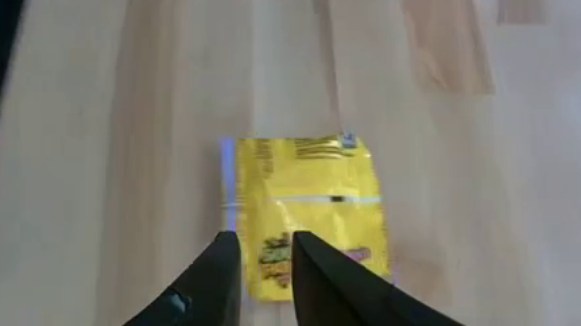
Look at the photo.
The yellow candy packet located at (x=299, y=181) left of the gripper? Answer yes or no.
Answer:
no
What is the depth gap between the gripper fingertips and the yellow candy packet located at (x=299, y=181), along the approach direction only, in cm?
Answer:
approximately 9.6 centimetres
